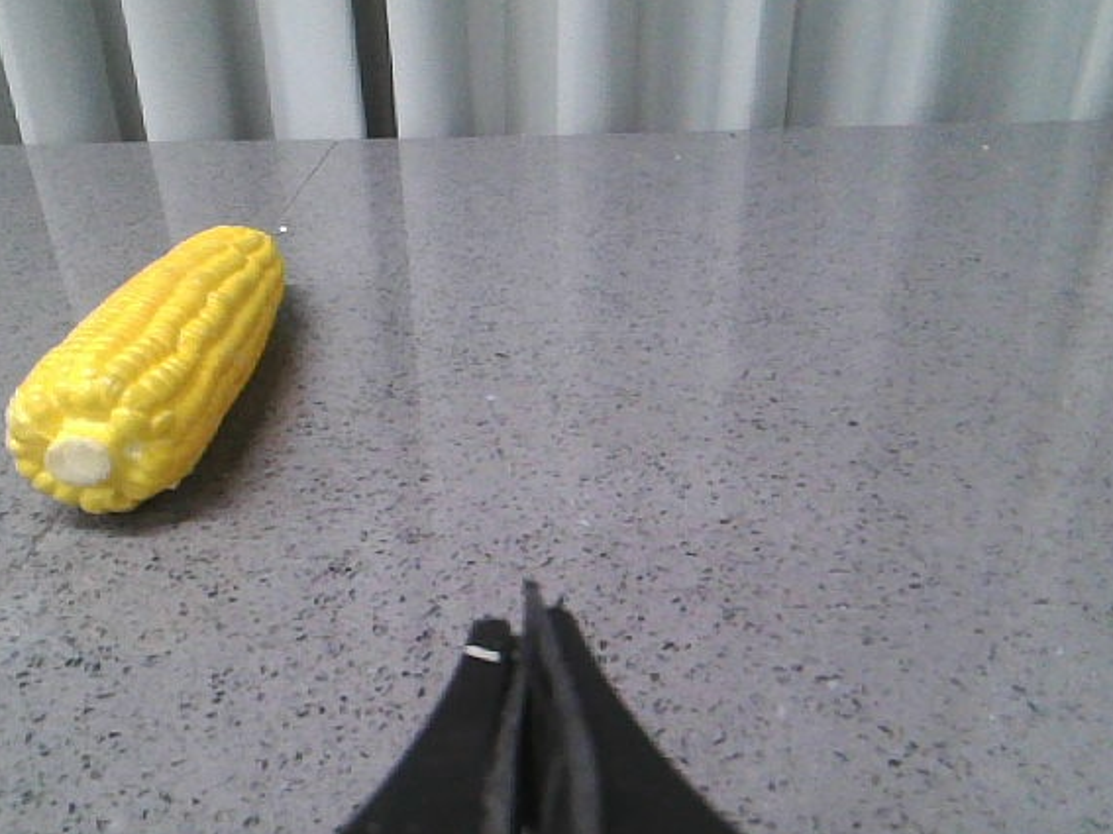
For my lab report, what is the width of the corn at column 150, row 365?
~0.052 metres
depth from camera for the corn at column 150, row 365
~0.264 metres
